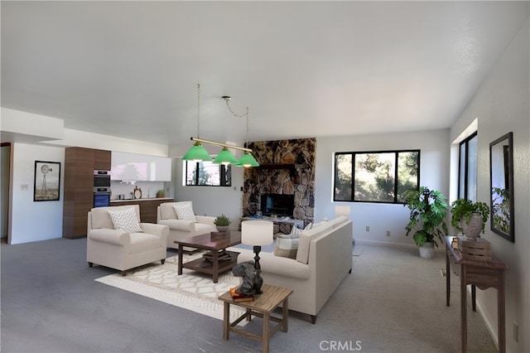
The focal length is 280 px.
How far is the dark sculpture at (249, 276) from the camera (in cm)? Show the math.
Edges: (247, 261), (247, 295)
Physical size: about 29.3 cm
Size in pixels = 295 - 261 = 34 px
Depth = focal length * physical size / size in pixels = 280 * 29.3 / 34 = 241.3 cm
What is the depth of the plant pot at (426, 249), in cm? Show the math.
Edges: (426, 241), (426, 259)
Physical size: about 32.1 cm
Size in pixels = 259 - 241 = 18 px
Depth = focal length * physical size / size in pixels = 280 * 32.1 / 18 = 499.3 cm
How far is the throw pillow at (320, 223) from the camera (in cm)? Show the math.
Edges: (310, 228), (328, 220)
Physical size: about 24.5 cm
Size in pixels = sqrt((328 - 310)^2 + (228 - 220)^2) = 20 px
Depth = focal length * physical size / size in pixels = 280 * 24.5 / 20 = 343.0 cm
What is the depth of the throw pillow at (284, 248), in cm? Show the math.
Edges: (274, 246), (298, 246)
Physical size: about 25.1 cm
Size in pixels = 298 - 274 = 24 px
Depth = focal length * physical size / size in pixels = 280 * 25.1 / 24 = 292.8 cm
